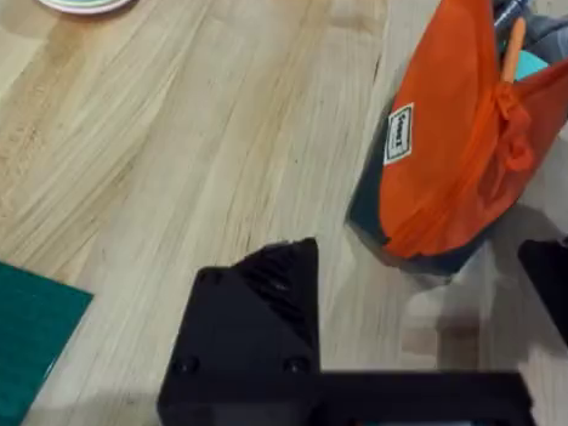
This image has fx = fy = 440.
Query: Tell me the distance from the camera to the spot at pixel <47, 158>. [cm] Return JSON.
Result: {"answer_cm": 27.8}
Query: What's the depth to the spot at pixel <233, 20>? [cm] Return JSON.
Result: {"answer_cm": 34.5}
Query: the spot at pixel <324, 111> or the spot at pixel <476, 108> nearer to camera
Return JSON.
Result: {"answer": "spot at pixel <476, 108>"}
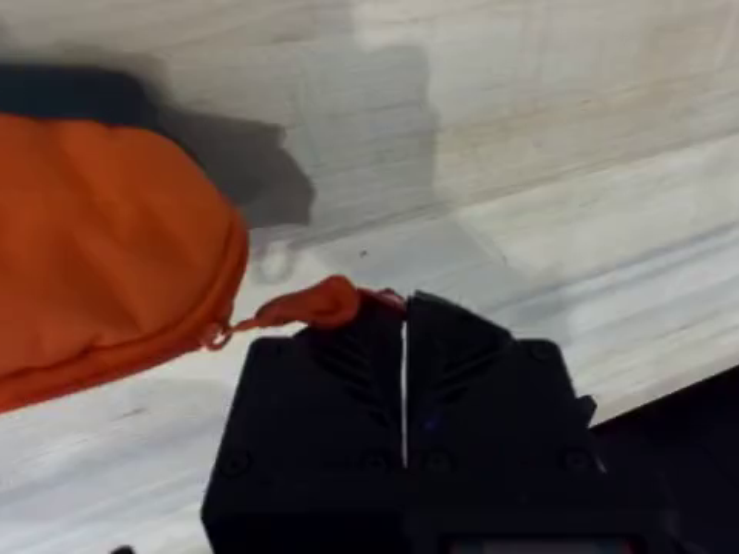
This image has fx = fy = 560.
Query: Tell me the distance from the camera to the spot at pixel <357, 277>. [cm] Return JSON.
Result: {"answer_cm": 27.3}
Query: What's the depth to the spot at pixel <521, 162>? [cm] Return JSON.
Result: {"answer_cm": 26.0}
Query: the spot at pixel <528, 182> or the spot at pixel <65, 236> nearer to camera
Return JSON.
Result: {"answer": "spot at pixel <65, 236>"}
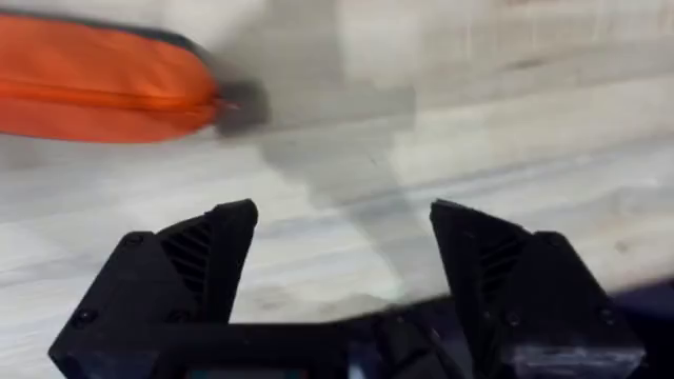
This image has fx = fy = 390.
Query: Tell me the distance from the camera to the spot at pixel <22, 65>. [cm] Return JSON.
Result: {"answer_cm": 23.0}
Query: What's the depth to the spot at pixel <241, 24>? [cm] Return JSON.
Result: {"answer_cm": 32.2}
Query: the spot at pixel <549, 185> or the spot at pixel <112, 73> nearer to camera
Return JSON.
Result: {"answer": "spot at pixel <112, 73>"}
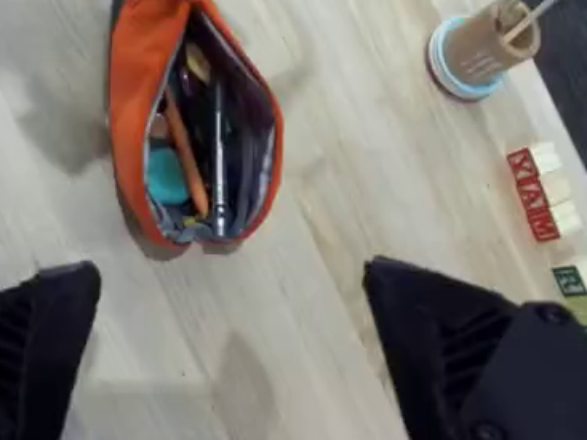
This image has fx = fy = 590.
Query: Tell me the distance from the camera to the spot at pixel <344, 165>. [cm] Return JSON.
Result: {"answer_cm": 52.7}
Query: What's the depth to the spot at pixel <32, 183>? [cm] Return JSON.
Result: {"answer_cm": 41.8}
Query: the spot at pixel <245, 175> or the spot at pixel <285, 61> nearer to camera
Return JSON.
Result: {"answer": "spot at pixel <245, 175>"}
